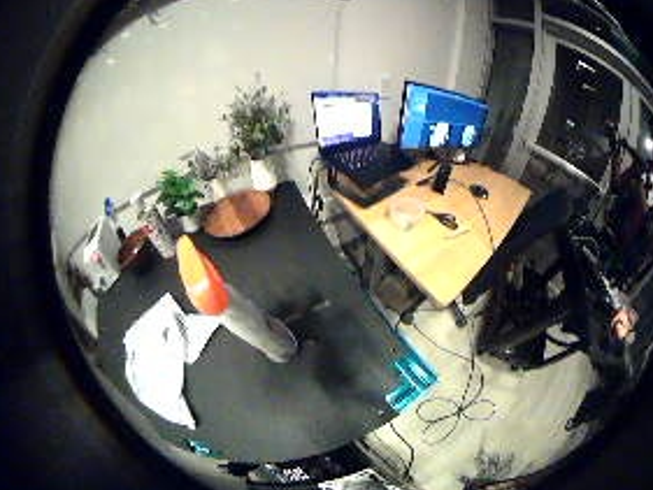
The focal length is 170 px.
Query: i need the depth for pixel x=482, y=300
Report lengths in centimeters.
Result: 95.8 centimeters
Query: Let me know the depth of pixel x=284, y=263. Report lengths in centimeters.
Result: 48.9 centimeters
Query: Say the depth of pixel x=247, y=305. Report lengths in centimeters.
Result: 21.3 centimeters
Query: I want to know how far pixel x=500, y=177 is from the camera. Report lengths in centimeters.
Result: 78.1 centimeters
